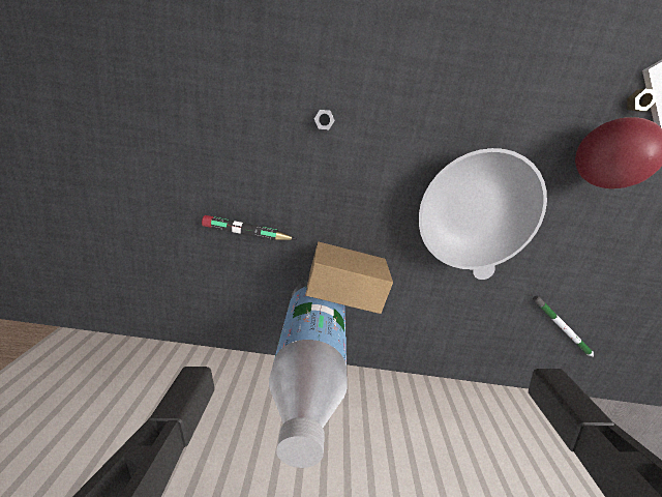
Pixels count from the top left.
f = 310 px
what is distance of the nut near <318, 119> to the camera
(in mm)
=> Approximately 275 mm.
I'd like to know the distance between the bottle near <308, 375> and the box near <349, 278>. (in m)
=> Approximately 0.095 m.
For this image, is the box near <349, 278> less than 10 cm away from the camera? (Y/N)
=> N.
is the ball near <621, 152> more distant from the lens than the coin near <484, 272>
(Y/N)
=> N.
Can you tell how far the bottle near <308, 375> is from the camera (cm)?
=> Approximately 22.3 cm.
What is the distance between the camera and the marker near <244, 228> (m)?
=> Approximately 0.313 m.
